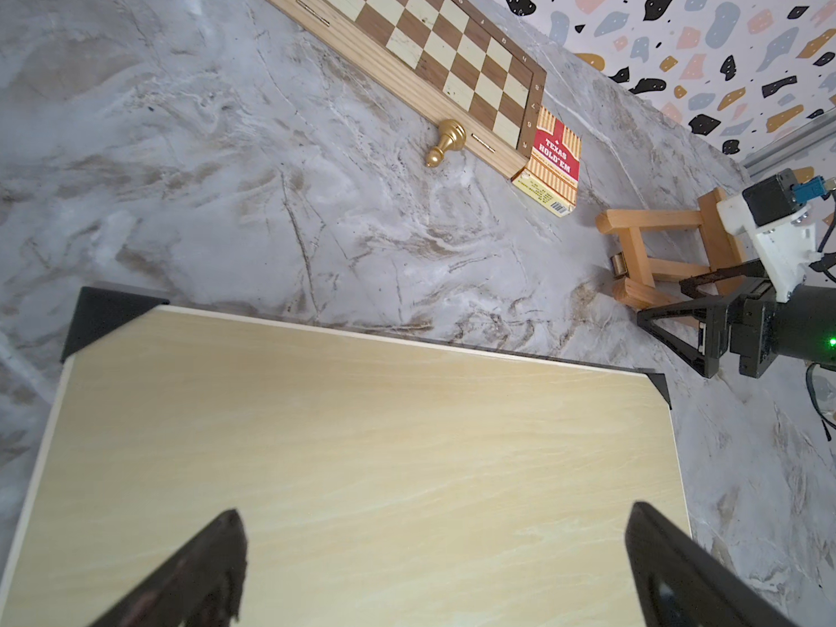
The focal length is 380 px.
Q: How far should the hand move laterally to line up with the marble at x=146, y=139? Reply in plain English.
A: Close to 6.4 in left.
Q: In gripper-forward terms, how far away is the easel at x=635, y=290 from the tips? Reply in plain English.
A: Approximately 10.6 in.
Q: How far do I shift left or right to line up with the board at x=383, y=8? Reply in plain English.
A: About 1.7 in left, I think.
